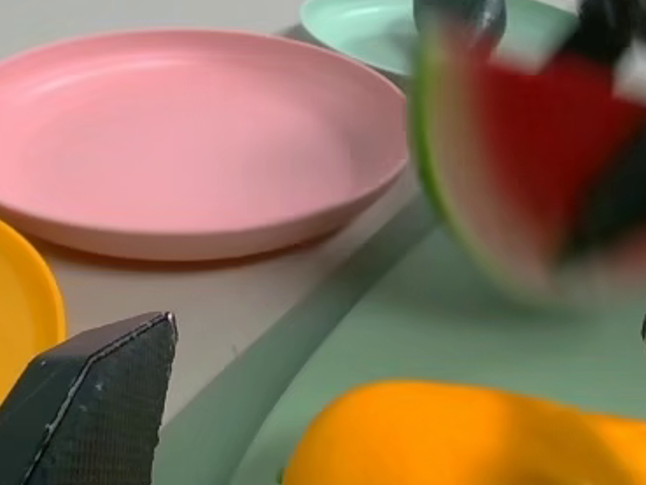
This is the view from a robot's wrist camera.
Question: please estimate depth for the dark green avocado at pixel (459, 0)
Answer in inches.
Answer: around 15.1 inches

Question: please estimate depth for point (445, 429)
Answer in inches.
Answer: around 4.6 inches

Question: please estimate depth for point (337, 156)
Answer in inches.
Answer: around 12.4 inches

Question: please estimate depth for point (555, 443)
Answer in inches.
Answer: around 4.5 inches

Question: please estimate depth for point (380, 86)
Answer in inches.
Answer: around 13.3 inches

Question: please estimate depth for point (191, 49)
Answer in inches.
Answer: around 15.0 inches

